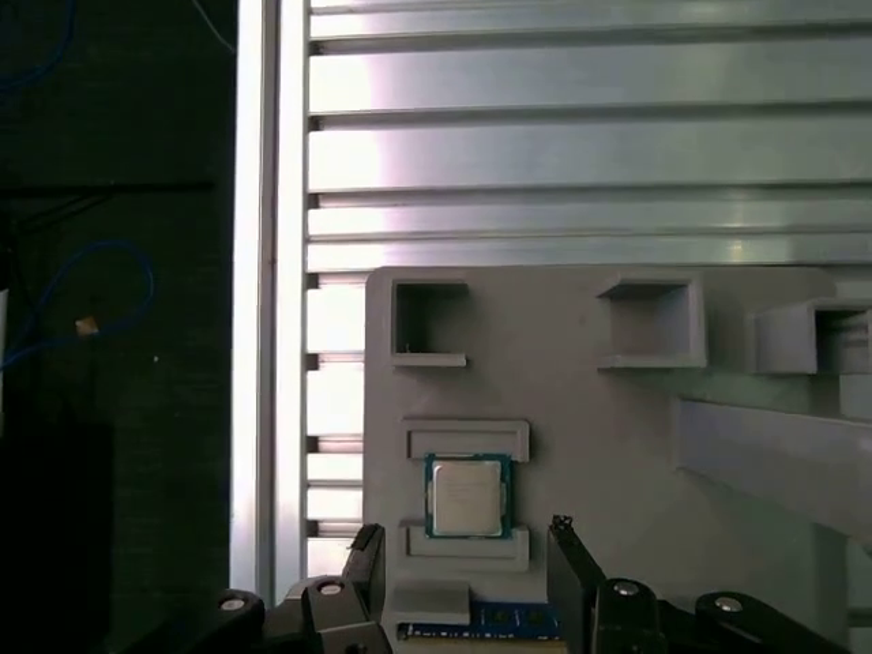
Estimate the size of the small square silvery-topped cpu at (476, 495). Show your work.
Real size ~ 3.6 cm
Edge pixels: (427, 495), (510, 495)
Apparent size = 510 - 427 = 83 px
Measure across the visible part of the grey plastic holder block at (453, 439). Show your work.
Real size ~ 5.5 cm
Edge pixels: (405, 439), (529, 440)
Apparent size = sqrt((529 - 405)**2 + (440 - 439)**2) = 124 px
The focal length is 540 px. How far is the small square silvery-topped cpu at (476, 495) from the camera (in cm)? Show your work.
Depth = focal length * real size / apparent size = 540 * 3.6 / 83 = 23.4 cm
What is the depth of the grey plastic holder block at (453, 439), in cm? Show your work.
Depth = focal length * real size / apparent size = 540 * 5.5 / 124 = 24.0 cm
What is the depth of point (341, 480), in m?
0.260
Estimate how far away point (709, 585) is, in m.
0.240
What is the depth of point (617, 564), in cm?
24.3
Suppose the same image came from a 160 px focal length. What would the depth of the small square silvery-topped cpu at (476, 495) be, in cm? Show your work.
Depth = focal length * real size / apparent size = 160 * 3.6 / 83 = 6.9 cm
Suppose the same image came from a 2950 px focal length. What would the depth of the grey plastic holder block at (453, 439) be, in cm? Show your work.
Depth = focal length * real size / apparent size = 2950 * 5.5 / 124 = 130.8 cm
